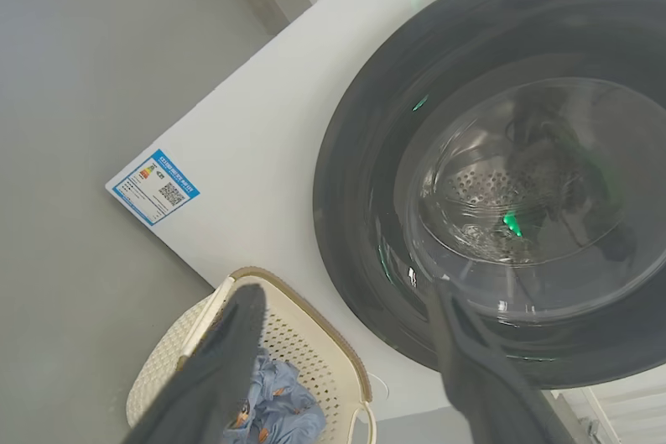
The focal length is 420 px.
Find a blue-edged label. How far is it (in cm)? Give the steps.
Pixel: (153, 189)
Edges: (135, 167), (173, 210)
Size in pixels = sqrt((173 - 135)^2 + (210 - 167)^2) = 57 px
Actual size: about 6.6 cm
Distance = focal length * actual size / size in pixels = 420 * 6.6 / 57 = 48.6 cm
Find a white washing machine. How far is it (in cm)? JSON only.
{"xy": [545, 111], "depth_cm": 41.0}
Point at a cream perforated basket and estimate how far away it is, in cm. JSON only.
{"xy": [303, 342], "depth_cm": 61.7}
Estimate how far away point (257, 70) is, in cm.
40.0
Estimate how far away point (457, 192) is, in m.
0.496
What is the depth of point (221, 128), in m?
0.442
